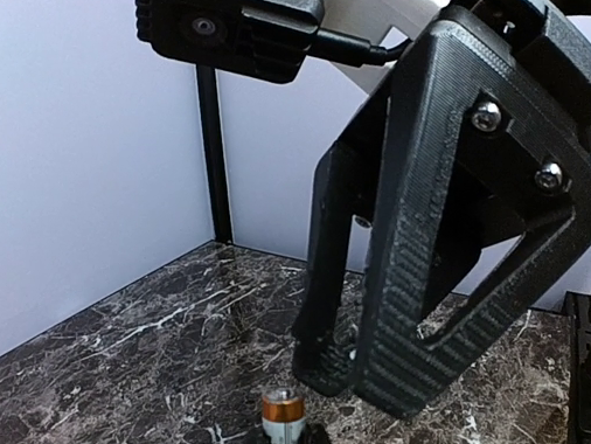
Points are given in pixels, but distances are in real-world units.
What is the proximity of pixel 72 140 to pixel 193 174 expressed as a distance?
0.988 feet

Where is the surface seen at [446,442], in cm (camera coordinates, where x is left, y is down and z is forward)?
(-15.2, 21.6, 33.7)

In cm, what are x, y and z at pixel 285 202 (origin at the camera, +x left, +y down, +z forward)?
(2.1, -4.1, 84.7)

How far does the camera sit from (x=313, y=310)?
0.110 m

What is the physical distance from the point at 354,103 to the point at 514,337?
46.7 cm

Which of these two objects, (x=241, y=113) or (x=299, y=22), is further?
(x=241, y=113)

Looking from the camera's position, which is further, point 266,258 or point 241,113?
point 241,113

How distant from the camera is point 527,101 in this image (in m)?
0.075

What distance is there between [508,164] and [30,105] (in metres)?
0.656

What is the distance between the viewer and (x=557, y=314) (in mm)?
510

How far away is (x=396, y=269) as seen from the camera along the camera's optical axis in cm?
7.1

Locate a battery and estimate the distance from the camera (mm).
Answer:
(283,417), 85 mm

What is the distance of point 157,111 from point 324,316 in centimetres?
73.2

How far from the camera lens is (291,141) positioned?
790mm

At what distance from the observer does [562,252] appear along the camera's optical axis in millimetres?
76

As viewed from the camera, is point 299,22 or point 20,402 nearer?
point 299,22

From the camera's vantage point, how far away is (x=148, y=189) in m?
0.751

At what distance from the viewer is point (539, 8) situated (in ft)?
0.247
